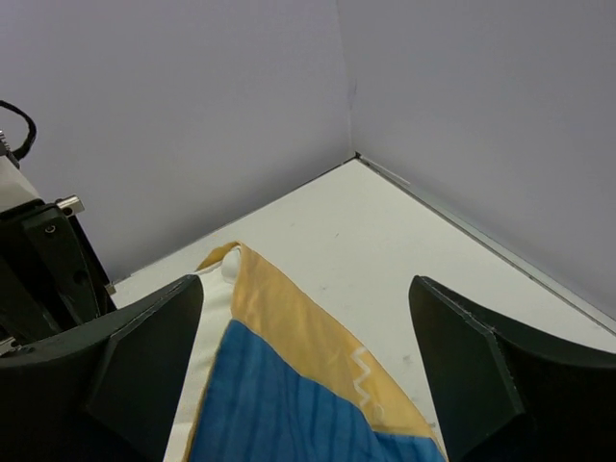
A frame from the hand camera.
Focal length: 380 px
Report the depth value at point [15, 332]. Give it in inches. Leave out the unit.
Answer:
9
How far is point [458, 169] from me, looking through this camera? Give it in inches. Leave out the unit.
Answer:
28
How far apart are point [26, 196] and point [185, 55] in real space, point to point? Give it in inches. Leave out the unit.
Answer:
22
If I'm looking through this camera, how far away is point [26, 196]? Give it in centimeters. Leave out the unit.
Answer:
22
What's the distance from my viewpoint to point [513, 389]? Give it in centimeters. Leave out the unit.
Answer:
7
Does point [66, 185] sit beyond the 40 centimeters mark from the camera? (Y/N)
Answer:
Y
